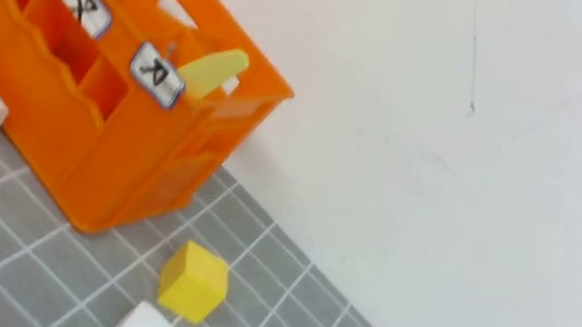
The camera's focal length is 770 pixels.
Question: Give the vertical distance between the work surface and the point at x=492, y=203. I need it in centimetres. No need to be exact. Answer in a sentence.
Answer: Its height is 15 centimeters.

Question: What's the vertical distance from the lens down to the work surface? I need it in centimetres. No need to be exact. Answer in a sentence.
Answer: The camera is at 32 centimeters.

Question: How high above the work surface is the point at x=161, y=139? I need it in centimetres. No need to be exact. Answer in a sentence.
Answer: It's 10 centimeters up.

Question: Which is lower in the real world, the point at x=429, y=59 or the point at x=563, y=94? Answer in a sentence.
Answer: It's the point at x=429, y=59.

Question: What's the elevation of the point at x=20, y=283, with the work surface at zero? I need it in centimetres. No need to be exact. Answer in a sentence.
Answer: It's 0 centimeters up.

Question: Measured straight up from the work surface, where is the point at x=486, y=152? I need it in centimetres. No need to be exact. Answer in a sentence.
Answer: It's 17 centimeters up.

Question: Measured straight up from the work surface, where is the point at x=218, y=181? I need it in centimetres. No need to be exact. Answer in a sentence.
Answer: It's 0 centimeters up.

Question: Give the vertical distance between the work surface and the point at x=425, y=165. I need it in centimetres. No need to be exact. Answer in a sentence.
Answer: Its height is 13 centimeters.

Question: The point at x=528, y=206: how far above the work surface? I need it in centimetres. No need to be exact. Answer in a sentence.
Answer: It's 17 centimeters up.

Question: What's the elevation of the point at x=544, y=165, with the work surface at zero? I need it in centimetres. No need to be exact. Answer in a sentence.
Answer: It's 20 centimeters up.

